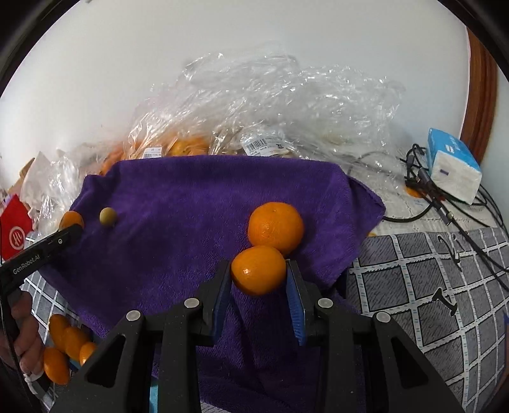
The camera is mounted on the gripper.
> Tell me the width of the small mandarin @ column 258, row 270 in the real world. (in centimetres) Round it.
The small mandarin @ column 258, row 270: about 3 centimetres.
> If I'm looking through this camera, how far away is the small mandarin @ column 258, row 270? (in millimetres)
I'd estimate 102 millimetres.
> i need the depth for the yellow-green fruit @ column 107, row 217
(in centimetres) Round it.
Roughly 19 centimetres from the viewpoint.
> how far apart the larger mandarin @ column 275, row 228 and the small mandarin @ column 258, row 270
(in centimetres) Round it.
Estimated: 4 centimetres.
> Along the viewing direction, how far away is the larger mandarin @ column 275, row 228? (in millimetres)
It's 133 millimetres away.
